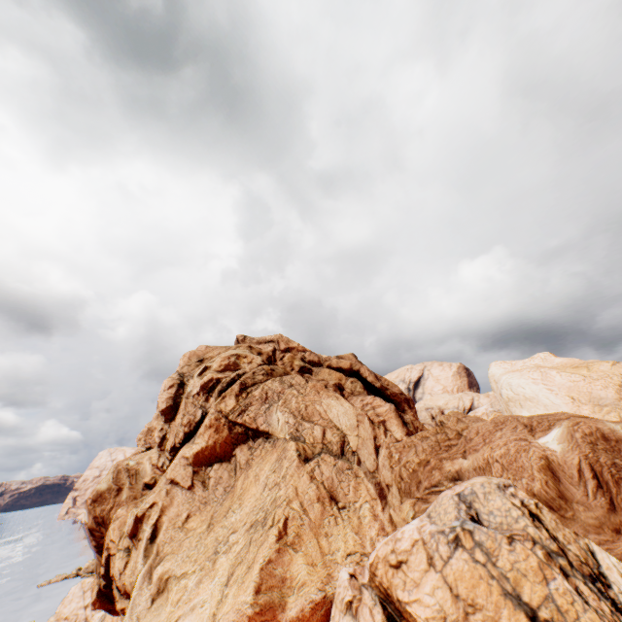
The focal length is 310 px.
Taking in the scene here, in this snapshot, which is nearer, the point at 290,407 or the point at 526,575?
the point at 526,575

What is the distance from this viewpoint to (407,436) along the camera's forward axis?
30.7 meters

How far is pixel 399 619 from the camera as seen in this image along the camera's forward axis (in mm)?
15414

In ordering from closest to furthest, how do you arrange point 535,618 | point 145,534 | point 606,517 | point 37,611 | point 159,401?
point 535,618 → point 606,517 → point 145,534 → point 159,401 → point 37,611

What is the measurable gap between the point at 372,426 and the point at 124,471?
28.7m

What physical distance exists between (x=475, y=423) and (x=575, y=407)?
29.6ft

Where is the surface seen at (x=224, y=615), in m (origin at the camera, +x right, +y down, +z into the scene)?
(-4.45, 15.77, 16.09)

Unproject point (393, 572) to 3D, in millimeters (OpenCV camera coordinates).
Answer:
(4246, 13541, 16078)

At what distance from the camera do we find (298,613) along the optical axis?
16.8m

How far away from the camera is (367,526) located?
68.5ft

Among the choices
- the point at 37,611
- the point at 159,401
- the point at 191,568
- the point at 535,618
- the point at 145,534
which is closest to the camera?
the point at 535,618

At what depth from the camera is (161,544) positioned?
20594mm

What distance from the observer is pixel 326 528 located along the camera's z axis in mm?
20156

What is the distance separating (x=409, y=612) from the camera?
14664 millimetres

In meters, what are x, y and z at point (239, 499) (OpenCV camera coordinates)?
(-5.11, 13.44, 22.23)

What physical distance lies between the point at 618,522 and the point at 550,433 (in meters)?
4.68

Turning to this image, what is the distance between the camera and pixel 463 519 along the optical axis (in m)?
16.5

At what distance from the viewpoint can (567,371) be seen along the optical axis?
2950cm

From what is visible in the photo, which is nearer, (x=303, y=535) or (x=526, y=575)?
(x=526, y=575)

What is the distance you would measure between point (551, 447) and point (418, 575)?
35.5ft

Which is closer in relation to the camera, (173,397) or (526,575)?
(526,575)

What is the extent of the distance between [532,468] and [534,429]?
10.4 ft

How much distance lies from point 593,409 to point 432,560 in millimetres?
20684
